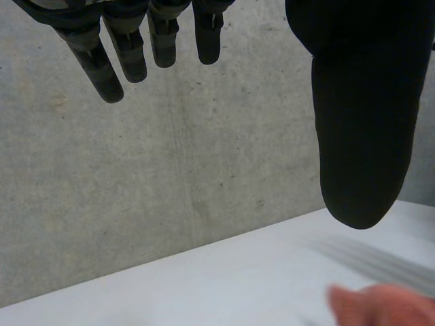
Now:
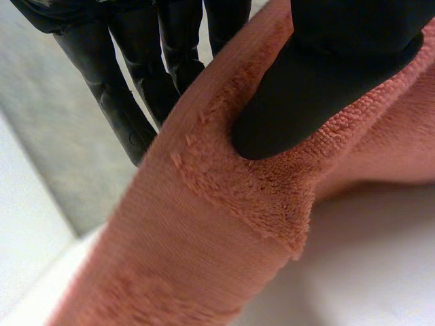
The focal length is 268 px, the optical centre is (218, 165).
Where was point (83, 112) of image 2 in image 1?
out of view
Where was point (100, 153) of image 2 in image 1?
out of view
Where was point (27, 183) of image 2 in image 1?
out of view
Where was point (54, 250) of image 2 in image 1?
out of view
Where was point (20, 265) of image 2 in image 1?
out of view
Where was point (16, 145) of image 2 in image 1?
out of view
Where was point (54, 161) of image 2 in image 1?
out of view
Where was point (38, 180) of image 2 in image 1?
out of view
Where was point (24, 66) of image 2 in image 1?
out of view
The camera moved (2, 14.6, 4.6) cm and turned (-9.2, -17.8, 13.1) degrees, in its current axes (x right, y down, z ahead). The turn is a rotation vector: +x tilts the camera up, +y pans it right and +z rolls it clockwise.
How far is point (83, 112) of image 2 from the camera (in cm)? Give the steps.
In image 1: out of view, so can't triangulate
Estimated depth ≈ 60.6 cm
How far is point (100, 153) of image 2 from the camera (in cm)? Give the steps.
In image 1: out of view, so can't triangulate
Estimated depth ≈ 62.6 cm
